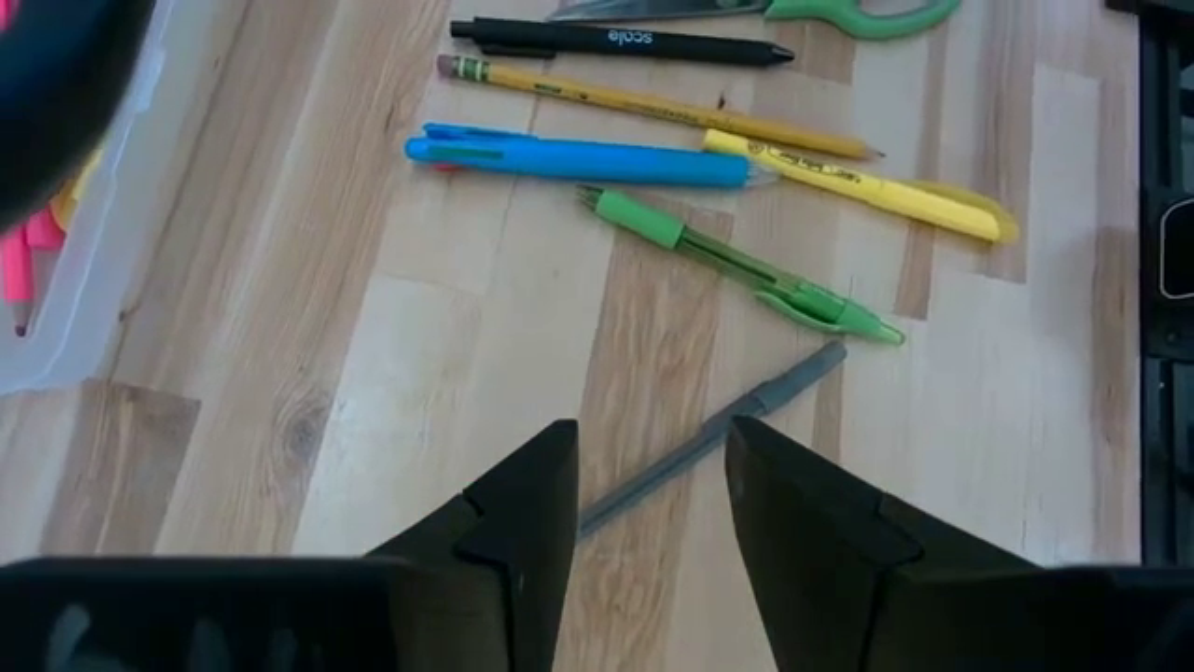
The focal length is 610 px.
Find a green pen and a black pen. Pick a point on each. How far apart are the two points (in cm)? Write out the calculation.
Green pen: at (735, 262), depth ≈ 24.0 cm
Black pen: at (616, 38), depth ≈ 25.0 cm
Gap across the image ≈ 10.6 cm
Depth gap = 25.0 - 24.0 = 1.0 cm
Straight-line distance = sqrt(gap across the image^2 + depth gap^2) = sqrt(10.6^2 + 1.0^2) = 10.6 cm
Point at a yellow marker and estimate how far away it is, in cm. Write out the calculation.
Pixel: (868, 187)
Opposite edges: (706, 134), (1015, 228)
Size in the image = sqrt((1015 - 706)^2 + (228 - 134)^2) = 323 px
Actual size ≈ 13.8 cm
Depth = focal length * actual size / size in the image = 610 * 13.8 / 323 = 26.1 cm
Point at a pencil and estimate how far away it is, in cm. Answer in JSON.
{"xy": [652, 103], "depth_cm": 25.0}
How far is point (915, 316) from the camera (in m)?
0.249
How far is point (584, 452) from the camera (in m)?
0.224
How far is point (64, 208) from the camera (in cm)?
20.5
